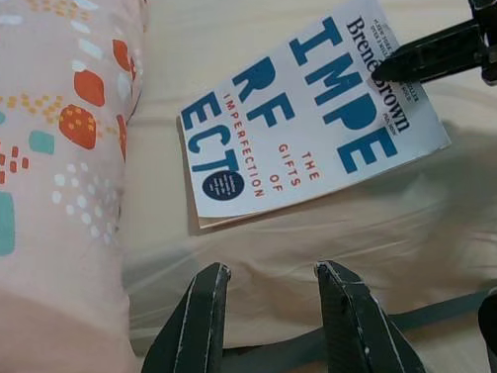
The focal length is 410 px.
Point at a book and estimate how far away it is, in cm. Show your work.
Pixel: (307, 133)
Endpoints: (188, 181), (380, 81)
Size in pixels = √((380 - 188)² + (181 - 81)²) = 216 px
True size ≈ 17.9 cm
Distance from the camera = focal length × true size / size in pixels = 410 × 17.9 / 216 = 34.0 cm
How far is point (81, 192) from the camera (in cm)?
26.5
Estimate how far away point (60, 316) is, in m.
0.229
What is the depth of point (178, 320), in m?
0.083
